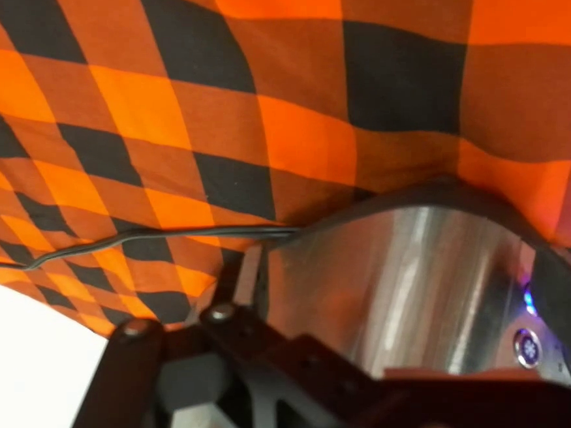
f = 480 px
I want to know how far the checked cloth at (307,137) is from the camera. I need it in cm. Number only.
21
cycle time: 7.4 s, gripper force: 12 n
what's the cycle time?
7.4 s
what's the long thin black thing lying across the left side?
a cable
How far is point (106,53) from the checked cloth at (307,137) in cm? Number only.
10
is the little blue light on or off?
on
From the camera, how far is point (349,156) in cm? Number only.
21
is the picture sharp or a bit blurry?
a bit blurry
